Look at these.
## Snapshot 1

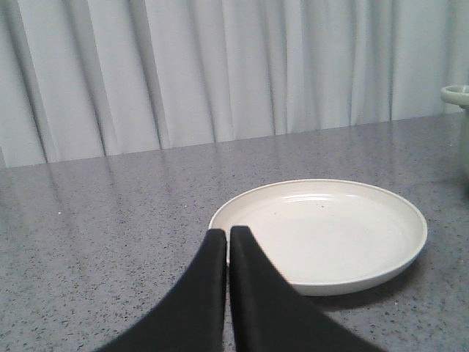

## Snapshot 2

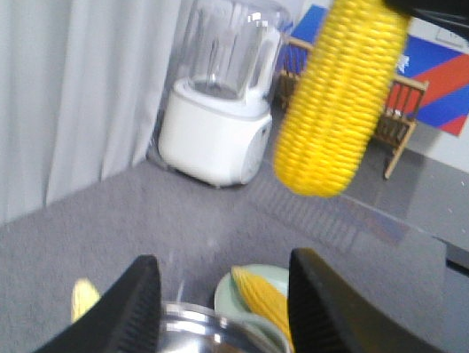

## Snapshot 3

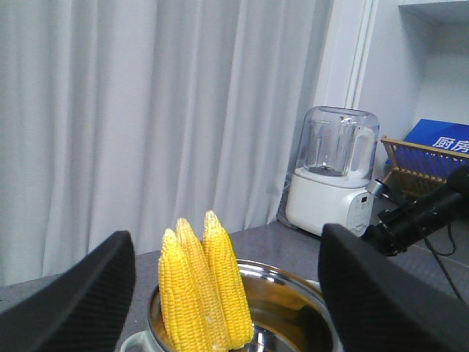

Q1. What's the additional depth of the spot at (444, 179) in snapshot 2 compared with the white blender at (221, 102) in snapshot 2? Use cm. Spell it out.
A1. Forty-nine centimetres

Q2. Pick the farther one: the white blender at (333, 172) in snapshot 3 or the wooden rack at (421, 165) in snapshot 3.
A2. The wooden rack

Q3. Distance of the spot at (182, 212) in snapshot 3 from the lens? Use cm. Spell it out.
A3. Eighty-six centimetres

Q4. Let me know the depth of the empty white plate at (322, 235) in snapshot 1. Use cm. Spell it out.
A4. Thirty-six centimetres

